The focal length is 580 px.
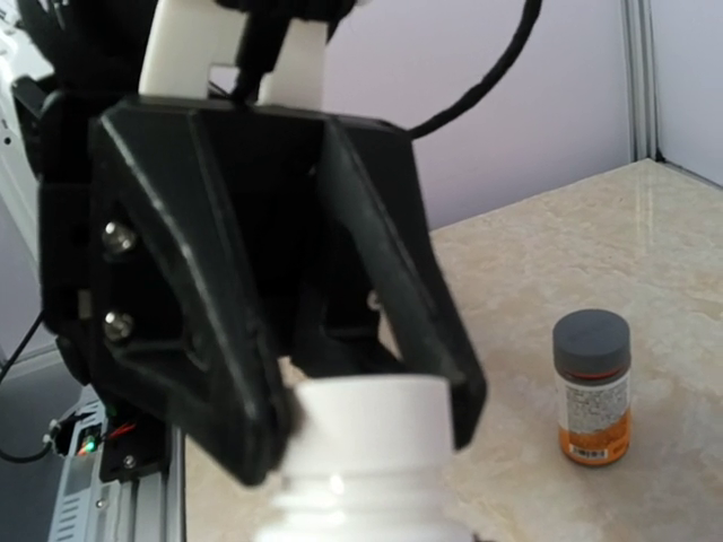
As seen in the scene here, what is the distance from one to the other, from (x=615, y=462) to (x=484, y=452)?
0.100 metres

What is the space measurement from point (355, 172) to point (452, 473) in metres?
0.353

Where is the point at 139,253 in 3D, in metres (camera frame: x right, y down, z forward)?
(-0.046, -0.004, 0.118)

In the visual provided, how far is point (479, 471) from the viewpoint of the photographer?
0.418 metres

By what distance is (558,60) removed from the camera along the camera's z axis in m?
0.764

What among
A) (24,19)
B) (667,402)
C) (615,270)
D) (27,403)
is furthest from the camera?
(27,403)

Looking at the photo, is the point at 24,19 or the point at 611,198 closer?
the point at 24,19

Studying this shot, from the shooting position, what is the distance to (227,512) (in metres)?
0.439

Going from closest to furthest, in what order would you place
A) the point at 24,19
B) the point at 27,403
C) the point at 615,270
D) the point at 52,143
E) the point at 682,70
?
the point at 52,143 → the point at 24,19 → the point at 615,270 → the point at 27,403 → the point at 682,70

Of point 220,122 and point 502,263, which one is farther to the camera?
point 502,263

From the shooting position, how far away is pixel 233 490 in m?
0.458

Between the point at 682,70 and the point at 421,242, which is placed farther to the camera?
the point at 682,70

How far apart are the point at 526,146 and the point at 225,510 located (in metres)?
0.637

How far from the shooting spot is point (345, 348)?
0.138m

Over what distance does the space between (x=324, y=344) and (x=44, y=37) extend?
148 mm

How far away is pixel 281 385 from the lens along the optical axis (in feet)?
0.256

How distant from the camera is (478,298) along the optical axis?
2.009 ft

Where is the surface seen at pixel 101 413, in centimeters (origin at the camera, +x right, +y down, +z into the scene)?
(-28.0, 15.6, 59.3)

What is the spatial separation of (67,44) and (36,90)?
0.081m

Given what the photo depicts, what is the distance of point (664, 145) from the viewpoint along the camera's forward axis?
82.5cm

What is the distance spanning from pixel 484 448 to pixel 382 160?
359mm

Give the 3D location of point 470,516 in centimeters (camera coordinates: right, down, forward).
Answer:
(8.1, 17.3, 38.5)

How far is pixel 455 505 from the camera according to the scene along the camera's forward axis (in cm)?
39.7
